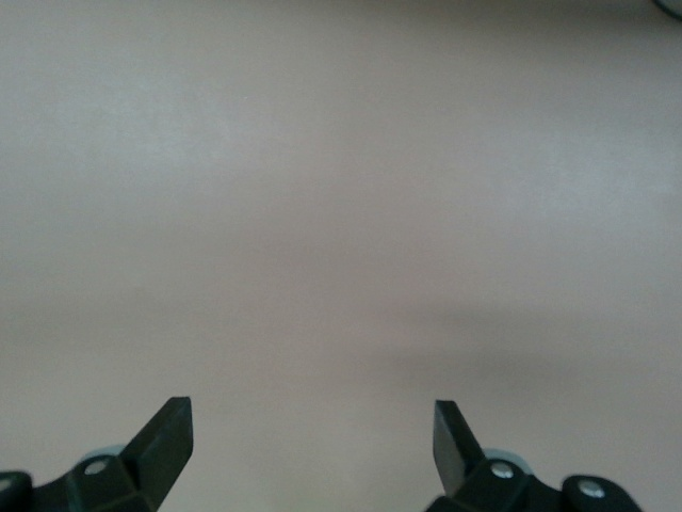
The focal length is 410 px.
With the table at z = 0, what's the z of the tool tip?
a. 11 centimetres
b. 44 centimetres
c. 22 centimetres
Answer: b
